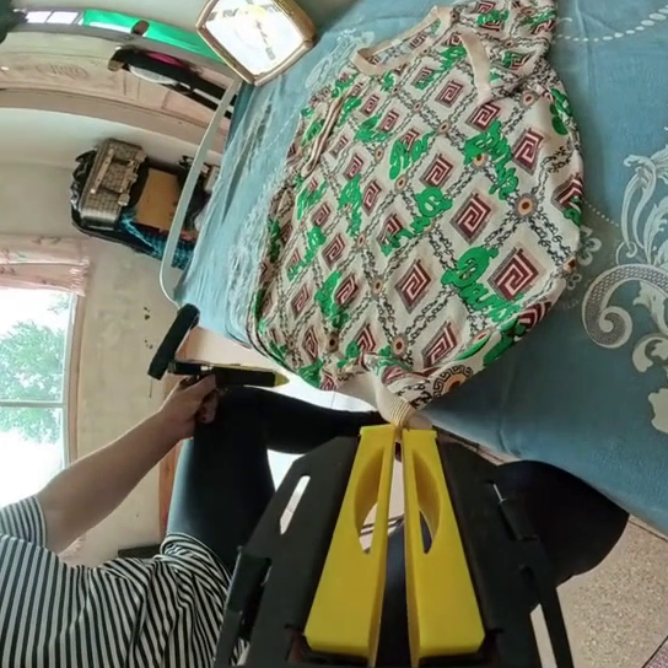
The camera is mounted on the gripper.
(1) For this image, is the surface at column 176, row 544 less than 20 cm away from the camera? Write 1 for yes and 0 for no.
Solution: 0
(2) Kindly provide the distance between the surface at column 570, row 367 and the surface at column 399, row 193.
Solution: 34 cm
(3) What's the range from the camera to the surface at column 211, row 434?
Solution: 63 cm
